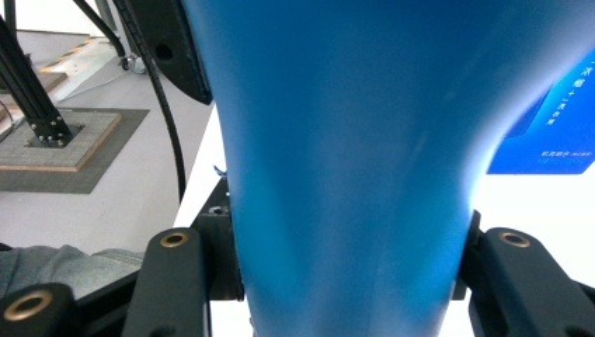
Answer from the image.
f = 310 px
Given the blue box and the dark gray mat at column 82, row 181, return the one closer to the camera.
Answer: the blue box
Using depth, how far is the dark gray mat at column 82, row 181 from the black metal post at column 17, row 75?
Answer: 46.6 centimeters
